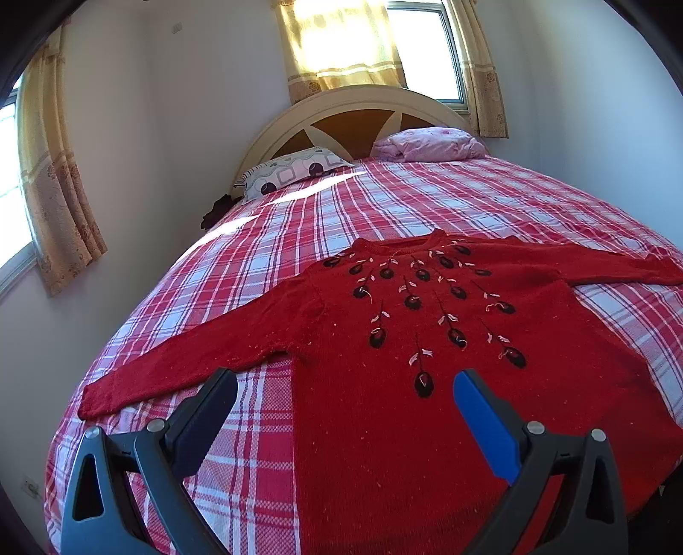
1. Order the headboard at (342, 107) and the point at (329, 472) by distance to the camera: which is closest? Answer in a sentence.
The point at (329, 472) is the nearer one.
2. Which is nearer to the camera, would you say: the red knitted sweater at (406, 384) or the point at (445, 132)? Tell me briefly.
Closer: the red knitted sweater at (406, 384)
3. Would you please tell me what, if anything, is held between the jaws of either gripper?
Neither gripper is holding anything between its jaws.
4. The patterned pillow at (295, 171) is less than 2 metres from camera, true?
Yes
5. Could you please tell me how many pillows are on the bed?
There are two pillows on the bed.
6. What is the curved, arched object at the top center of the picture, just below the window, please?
A headboard
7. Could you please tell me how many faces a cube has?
Six faces
